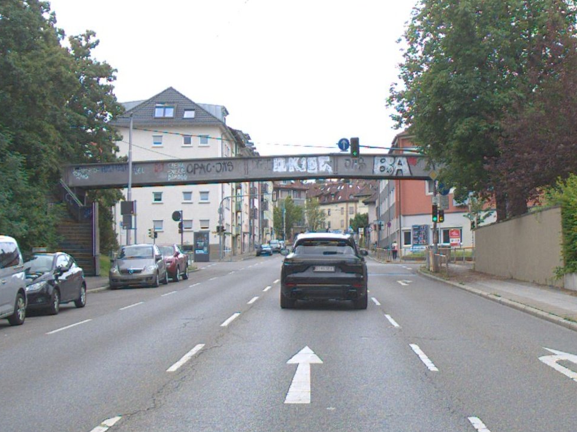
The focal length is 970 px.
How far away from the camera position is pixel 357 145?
47.9m

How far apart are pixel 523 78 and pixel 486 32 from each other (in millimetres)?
2137

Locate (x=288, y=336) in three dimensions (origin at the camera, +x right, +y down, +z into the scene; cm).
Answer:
(1, 185, 1549)

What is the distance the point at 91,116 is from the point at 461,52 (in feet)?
104

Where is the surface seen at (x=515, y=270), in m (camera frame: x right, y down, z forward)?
(7.97, 1.81, 33.52)

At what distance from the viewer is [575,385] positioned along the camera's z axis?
1014cm

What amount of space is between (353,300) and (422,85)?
1920cm

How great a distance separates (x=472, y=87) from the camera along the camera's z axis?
114 ft

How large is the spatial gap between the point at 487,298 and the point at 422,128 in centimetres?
1433

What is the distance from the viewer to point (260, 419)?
8406 mm

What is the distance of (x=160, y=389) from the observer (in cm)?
1021

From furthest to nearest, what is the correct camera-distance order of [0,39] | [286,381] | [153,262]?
[153,262] → [0,39] → [286,381]

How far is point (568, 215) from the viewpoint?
85.8 feet

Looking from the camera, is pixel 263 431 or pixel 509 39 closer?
pixel 263 431

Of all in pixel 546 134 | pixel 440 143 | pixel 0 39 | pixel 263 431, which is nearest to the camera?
pixel 263 431

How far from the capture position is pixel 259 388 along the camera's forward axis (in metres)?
10.1

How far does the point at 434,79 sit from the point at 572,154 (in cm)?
800

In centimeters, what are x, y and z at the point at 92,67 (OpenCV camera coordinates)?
(-1225, -888, 6180)

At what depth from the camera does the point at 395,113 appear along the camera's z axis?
145ft

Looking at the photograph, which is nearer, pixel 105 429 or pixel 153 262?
pixel 105 429

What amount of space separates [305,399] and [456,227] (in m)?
67.6

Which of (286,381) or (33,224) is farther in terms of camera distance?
(33,224)

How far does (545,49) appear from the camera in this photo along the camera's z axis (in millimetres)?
31457
